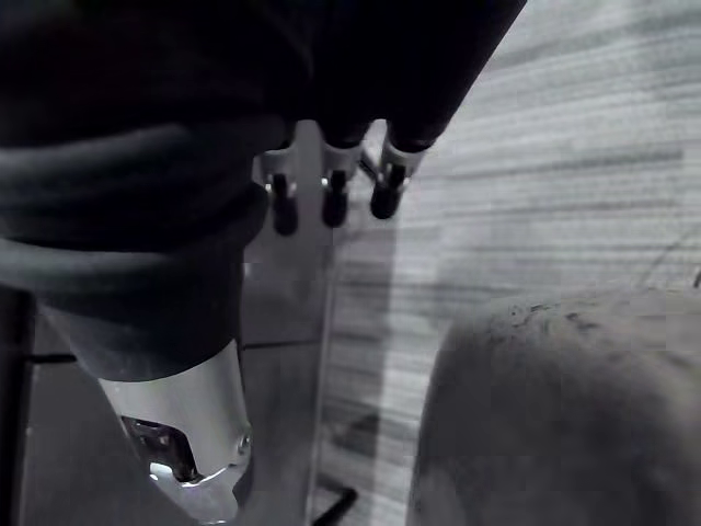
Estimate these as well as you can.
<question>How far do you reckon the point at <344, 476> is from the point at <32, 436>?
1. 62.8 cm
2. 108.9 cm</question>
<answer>1. 62.8 cm</answer>
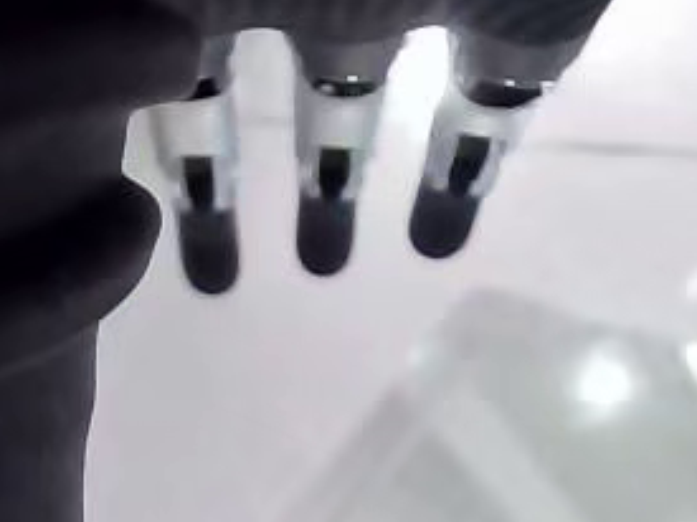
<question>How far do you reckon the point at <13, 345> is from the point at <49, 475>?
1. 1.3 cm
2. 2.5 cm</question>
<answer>2. 2.5 cm</answer>
